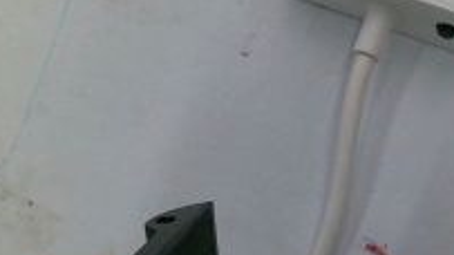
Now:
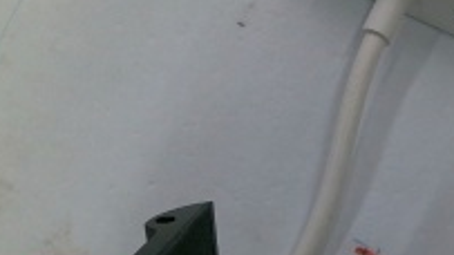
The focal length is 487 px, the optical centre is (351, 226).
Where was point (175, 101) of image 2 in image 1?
[194, 129]
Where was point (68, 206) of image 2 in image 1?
[110, 231]
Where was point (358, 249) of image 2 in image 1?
[368, 246]
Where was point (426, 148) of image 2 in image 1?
[420, 150]
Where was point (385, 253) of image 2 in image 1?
[392, 248]
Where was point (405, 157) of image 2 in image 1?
[403, 160]
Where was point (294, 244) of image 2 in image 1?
[310, 247]
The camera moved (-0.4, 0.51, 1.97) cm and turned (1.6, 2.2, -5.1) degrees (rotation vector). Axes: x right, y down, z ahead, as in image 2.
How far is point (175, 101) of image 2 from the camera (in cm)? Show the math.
Match in image 1: (194, 129)
Lens distortion: small
With the camera's turn undone = (194, 129) rotated by (-1.6, -2.2, 5.1) degrees = (183, 127)
Parallax in y = 127 - 101 = 26 px
Pixels from centre = 127 - 226 = -99 px
Depth = (focal length * move down - pixels from centre * move ahead) / parallax = (487 * 0.51 - (-99) * 1.97) / 26 = (248.37 - (-195.03)) / 26 = 443.4 / 26 = 17.1 cm
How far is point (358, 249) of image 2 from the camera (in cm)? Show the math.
Match in image 1: (368, 246)
Lens distortion: small
With the camera's turn undone = (368, 246) rotated by (-1.6, -2.2, 5.1) degrees = (347, 260)
Parallax in x = 347 - 358 = -11 px
Pixels from centre = 347 - 351 = -4 px
Depth = (focal length * move right - pixels from centre * move ahead) / parallax = (487 * (-0.4) - (-4) * 1.97) / (-11) = (-194.8 - (-7.88)) / (-11) = -186.92 / (-11) = 17.0 cm
